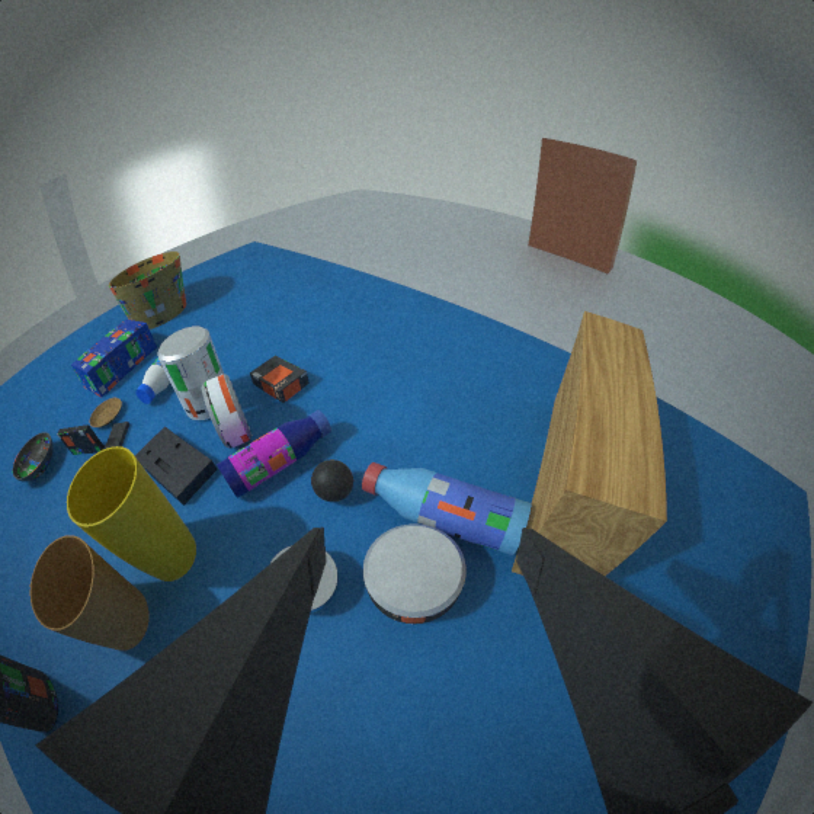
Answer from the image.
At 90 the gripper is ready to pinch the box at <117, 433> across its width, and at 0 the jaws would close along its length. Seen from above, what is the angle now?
76°.
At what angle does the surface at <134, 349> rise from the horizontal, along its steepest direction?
90°.
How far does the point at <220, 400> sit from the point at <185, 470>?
3.8 inches.
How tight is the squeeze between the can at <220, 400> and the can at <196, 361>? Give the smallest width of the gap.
0.3 inches.
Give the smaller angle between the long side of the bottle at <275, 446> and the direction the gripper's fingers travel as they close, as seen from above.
44°.
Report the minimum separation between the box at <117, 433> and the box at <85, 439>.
0.3 inches.
